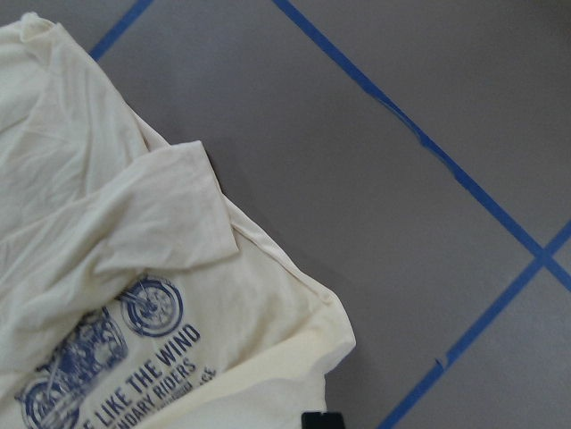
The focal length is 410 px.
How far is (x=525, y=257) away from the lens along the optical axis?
351mm

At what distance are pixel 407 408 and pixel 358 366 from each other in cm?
5.5

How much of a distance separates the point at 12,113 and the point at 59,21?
0.293ft

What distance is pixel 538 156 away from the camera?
13.83 inches

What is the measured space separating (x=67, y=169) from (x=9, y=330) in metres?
0.147

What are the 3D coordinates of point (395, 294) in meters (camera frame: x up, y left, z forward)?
(-0.069, -0.093, 0.352)

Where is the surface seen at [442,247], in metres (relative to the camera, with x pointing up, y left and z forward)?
(-0.029, -0.133, 0.352)

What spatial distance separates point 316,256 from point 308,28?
0.642ft

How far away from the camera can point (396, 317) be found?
35.1 centimetres

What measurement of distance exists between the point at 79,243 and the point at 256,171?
0.163 m

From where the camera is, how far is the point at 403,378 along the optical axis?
0.351 metres

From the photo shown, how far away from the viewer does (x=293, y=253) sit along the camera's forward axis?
13.87 inches

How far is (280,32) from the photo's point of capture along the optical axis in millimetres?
353

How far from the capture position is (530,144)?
1.152ft

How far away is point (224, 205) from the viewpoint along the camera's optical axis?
13.76 inches

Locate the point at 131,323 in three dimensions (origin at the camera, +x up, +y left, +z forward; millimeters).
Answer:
(-94, 132, 352)

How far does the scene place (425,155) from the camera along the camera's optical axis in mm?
352

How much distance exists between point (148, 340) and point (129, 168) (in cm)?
14.6
